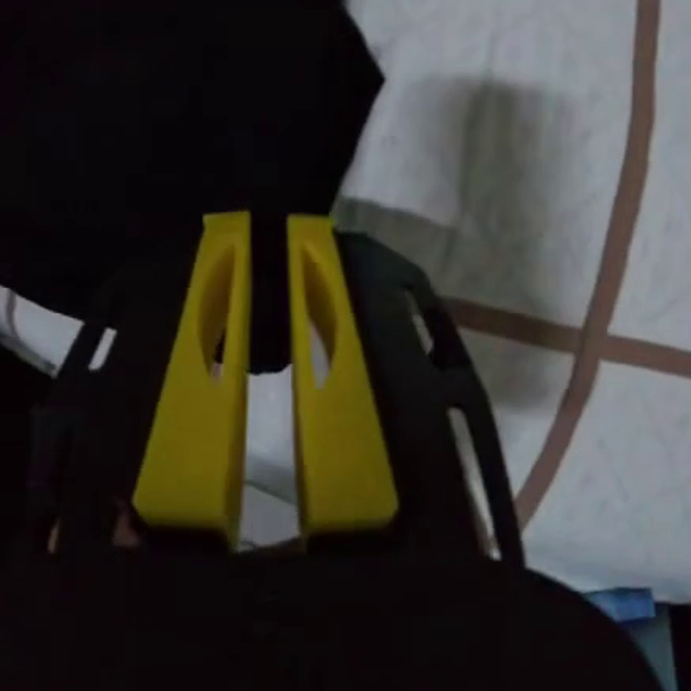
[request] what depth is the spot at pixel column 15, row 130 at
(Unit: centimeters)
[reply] Its depth is about 32.1 cm.
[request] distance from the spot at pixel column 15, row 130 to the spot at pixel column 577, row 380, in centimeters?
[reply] Somewhere around 54.2 cm.
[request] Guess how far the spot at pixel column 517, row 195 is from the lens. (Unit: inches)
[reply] Somewhere near 10.4 in.
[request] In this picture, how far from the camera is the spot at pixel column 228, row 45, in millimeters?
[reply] Maybe 251 mm.
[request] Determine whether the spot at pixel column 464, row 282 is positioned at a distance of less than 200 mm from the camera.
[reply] No.
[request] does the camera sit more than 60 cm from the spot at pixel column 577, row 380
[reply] No.
